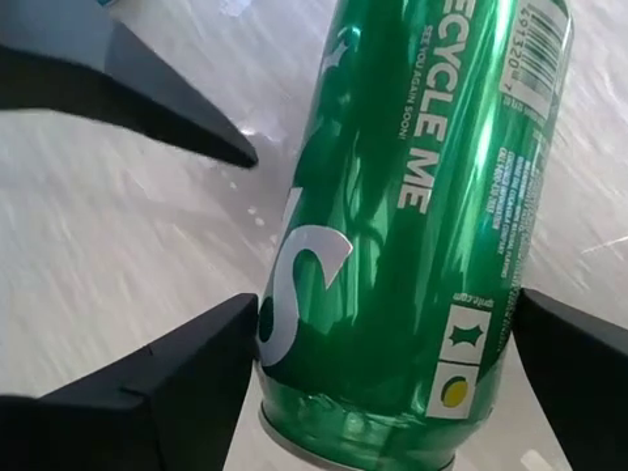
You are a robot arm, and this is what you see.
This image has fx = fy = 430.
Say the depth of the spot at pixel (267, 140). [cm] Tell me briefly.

Seen from the camera, the spot at pixel (267, 140) lies at a depth of 14.9 centimeters.

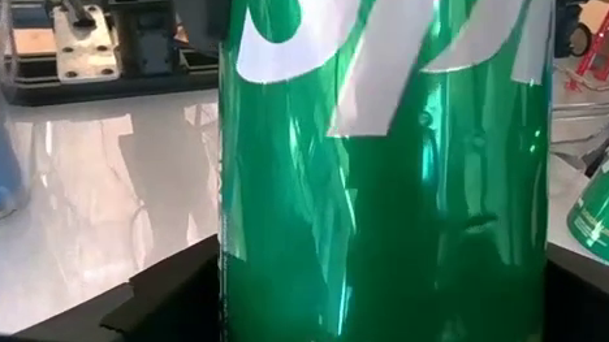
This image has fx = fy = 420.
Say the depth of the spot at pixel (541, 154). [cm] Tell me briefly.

Seen from the camera, the spot at pixel (541, 154) lies at a depth of 6.9 centimeters.

